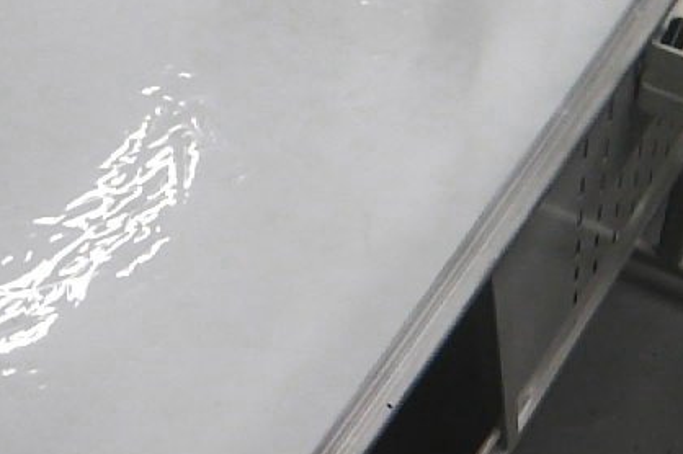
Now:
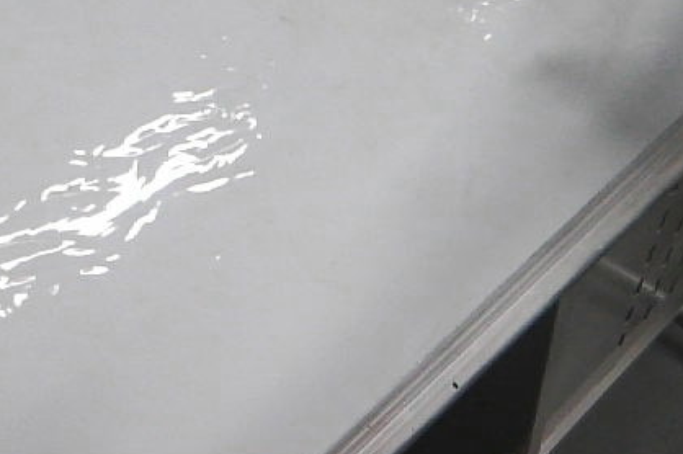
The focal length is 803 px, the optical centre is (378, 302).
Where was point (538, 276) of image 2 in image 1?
[445, 286]
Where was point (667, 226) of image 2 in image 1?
[588, 188]
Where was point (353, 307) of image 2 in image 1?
[280, 353]
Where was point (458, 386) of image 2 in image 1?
[391, 400]
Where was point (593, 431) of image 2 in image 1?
[579, 381]
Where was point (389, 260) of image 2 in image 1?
[304, 304]
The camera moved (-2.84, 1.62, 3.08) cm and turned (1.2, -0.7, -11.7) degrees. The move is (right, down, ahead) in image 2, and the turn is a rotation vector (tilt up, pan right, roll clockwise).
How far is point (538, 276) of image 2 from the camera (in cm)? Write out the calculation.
Same point in image 1: (445, 286)
Lens distortion: small
With the camera's turn undone = (445, 286) rotated by (-1.2, 0.7, 11.7) degrees = (455, 318)
Parallax in x = 455 - 538 = -83 px
Pixels from centre = 455 - 378 = 77 px
Depth = (focal length × move right - pixels from centre × move ahead) / parallax = (803 × (-2.84) - 77 × 3.08) / (-83) = (-2280.52 - 237.16) / (-83) = -2517.68 / (-83) = 30.3 cm
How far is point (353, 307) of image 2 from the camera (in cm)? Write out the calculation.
Same point in image 1: (280, 353)
Lens distortion: small
With the camera's turn undone = (280, 353) rotated by (-1.2, 0.7, 11.7) degrees = (280, 350)
Parallax in x = 280 - 353 = -73 px
Pixels from centre = 280 - 378 = -98 px
Depth = (focal length × move right - pixels from centre × move ahead) / parallax = (803 × (-2.84) - (-98) × 3.08) / (-73) = (-2280.52 - (-301.84)) / (-73) = -1978.68 / (-73) = 27.1 cm
